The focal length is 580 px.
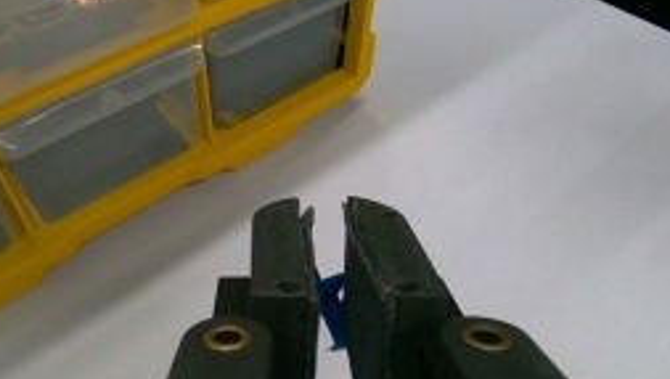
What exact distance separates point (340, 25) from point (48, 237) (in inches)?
9.00

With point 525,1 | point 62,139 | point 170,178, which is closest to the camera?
point 62,139

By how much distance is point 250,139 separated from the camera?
0.371m

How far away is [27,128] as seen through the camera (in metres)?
0.249

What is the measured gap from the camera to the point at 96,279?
0.315m

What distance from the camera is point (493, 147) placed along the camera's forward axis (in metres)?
0.418

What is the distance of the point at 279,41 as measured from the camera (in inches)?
14.11

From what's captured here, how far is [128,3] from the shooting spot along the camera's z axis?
256mm

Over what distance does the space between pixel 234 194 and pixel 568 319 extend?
208 millimetres

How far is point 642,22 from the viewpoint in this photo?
1.755 ft

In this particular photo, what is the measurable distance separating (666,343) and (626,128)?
0.174m

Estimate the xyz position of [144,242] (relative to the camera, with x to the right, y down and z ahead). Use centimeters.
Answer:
(-11.6, 3.2, 33.6)

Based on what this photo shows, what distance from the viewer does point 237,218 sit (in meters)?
0.355

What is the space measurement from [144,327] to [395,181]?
186mm

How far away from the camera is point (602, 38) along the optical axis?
0.516 meters

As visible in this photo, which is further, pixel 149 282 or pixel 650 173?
pixel 650 173

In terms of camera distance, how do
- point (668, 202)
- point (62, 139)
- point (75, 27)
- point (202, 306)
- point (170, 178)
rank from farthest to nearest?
point (668, 202), point (170, 178), point (202, 306), point (62, 139), point (75, 27)

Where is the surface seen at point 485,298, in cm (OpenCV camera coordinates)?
(8.4, 6.2, 33.4)

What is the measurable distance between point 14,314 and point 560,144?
371 millimetres

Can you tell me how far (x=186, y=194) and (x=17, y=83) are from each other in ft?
0.469

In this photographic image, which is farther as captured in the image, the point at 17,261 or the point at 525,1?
the point at 525,1

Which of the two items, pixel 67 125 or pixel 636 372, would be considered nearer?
pixel 67 125

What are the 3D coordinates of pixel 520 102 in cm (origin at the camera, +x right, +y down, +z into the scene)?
(13.7, -6.5, 45.3)
